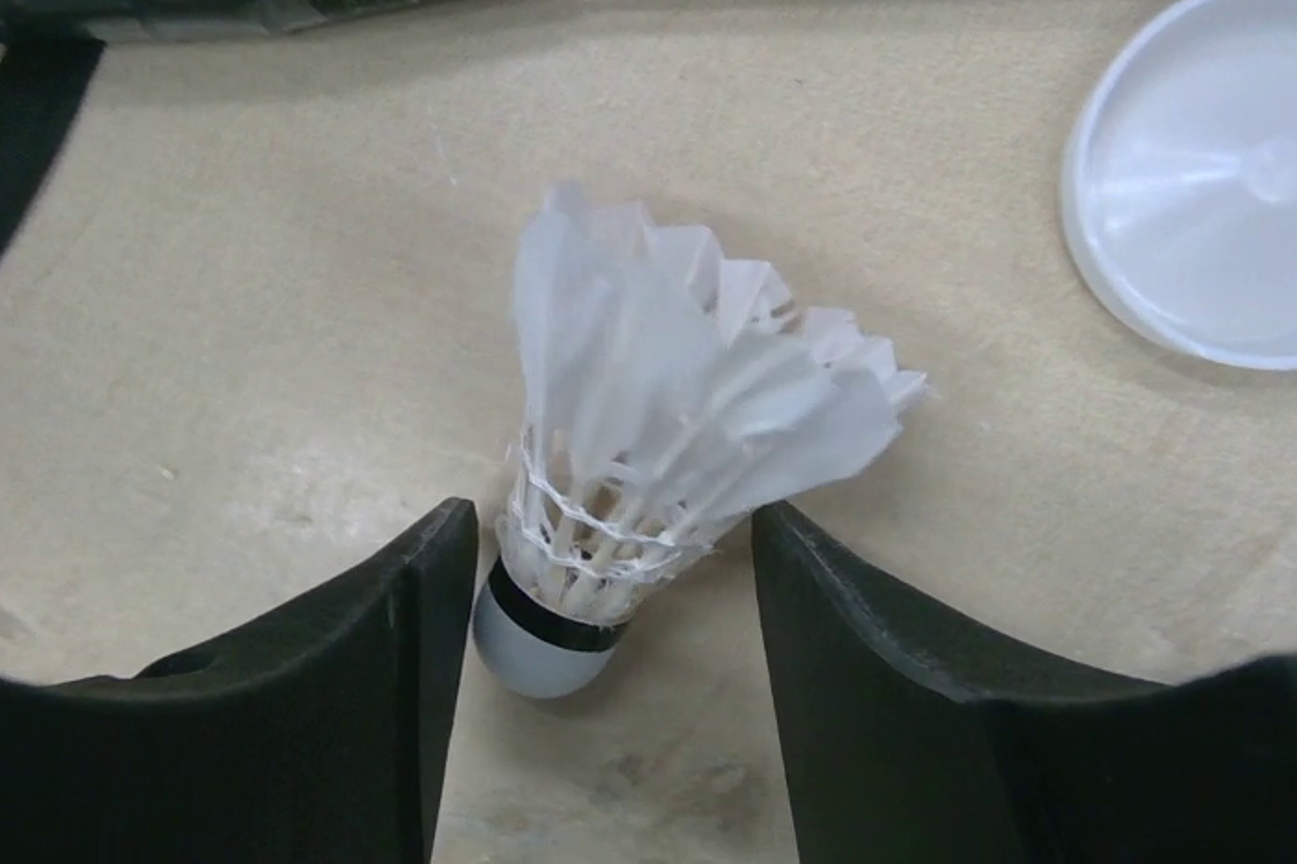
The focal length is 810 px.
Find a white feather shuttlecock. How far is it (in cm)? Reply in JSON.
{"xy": [720, 400], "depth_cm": 11.9}
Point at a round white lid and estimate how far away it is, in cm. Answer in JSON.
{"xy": [1227, 178], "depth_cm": 14.0}
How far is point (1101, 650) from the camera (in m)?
0.15
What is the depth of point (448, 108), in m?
0.16
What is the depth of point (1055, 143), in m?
0.15
